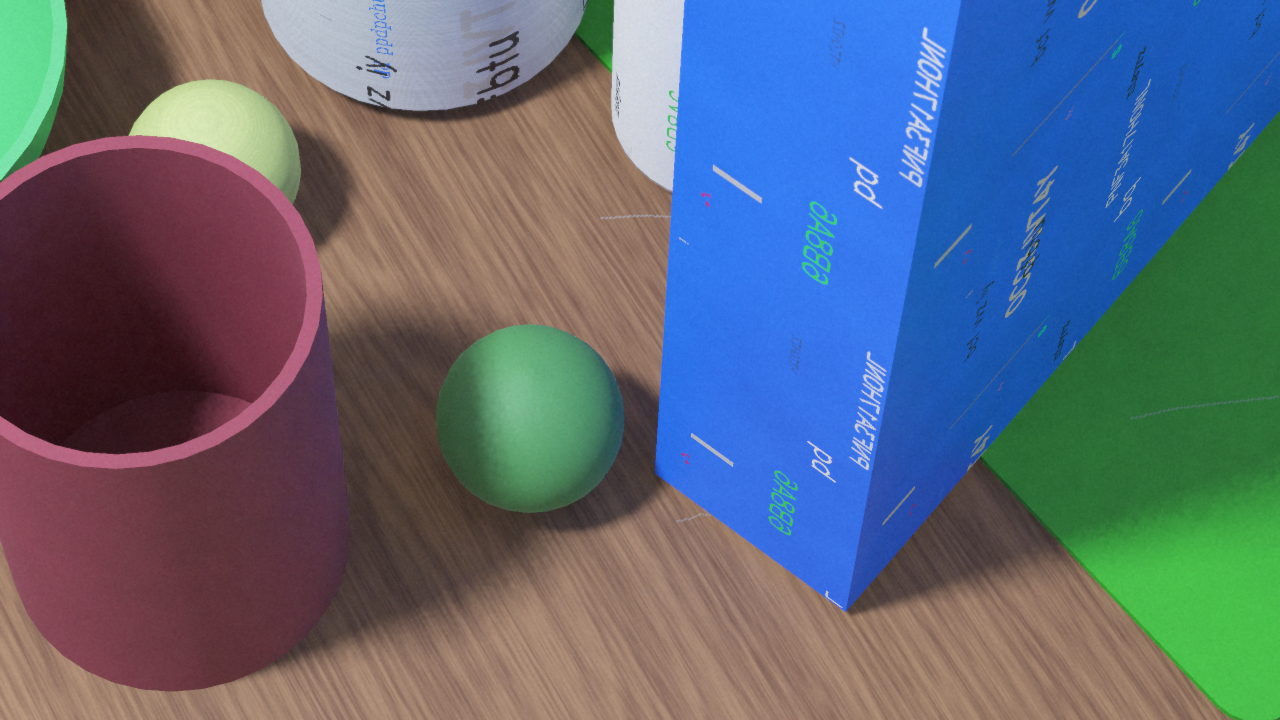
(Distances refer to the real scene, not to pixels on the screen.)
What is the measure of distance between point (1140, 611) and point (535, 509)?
0.133m

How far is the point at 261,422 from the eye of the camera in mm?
601

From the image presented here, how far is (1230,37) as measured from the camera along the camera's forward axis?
0.669m

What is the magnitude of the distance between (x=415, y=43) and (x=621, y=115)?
0.050 meters

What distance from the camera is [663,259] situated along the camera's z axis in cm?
73.8

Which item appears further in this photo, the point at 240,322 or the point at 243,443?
the point at 240,322

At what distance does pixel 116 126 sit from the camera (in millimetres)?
752

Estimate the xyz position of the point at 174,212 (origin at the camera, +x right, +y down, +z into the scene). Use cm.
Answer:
(-9.4, -3.0, 64.8)

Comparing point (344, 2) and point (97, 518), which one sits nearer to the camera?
point (97, 518)

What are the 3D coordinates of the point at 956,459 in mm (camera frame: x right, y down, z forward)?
(68, 22, 693)

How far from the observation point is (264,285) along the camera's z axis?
659 mm

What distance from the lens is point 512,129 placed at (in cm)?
75.4

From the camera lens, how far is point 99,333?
26.87 inches

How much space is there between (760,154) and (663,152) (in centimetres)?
15.4

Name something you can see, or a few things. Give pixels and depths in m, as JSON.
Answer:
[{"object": "ball", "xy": [530, 418], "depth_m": 0.672}]

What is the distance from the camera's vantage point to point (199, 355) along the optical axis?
0.698 meters

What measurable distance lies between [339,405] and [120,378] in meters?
0.049

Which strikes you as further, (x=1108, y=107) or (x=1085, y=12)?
(x=1108, y=107)
